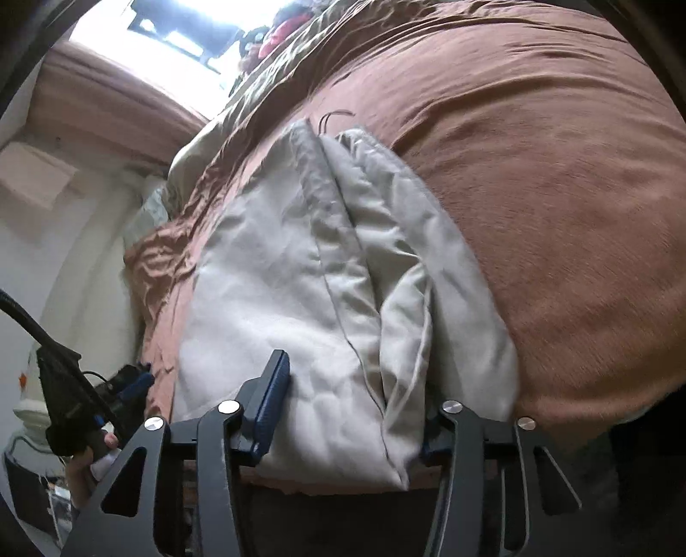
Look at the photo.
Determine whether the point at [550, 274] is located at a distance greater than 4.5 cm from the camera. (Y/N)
Y.
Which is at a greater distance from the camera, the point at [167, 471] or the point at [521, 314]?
point at [521, 314]
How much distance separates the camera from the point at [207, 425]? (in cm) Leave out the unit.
6.7
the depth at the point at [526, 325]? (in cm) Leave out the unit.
10.8
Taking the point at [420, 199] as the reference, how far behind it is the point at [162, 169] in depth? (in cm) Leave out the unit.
125.2
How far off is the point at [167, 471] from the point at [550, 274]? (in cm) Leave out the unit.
17.2
